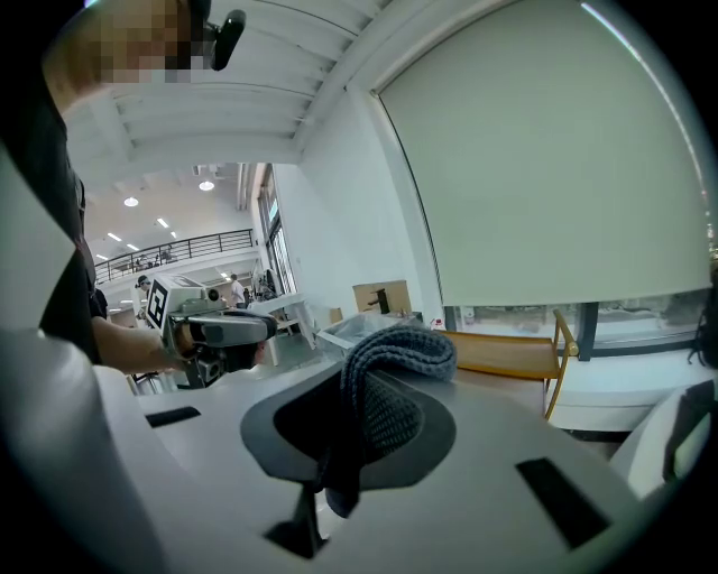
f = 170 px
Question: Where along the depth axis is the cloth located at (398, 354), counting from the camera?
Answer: 9.1 centimetres

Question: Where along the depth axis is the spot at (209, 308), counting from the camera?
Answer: 18.4 centimetres

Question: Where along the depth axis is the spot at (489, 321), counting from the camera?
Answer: 109.4 centimetres

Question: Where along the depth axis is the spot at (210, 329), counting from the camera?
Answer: 14.4 centimetres

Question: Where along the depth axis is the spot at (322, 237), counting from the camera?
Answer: 184.4 centimetres

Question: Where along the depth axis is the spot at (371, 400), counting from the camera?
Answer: 8.3 centimetres

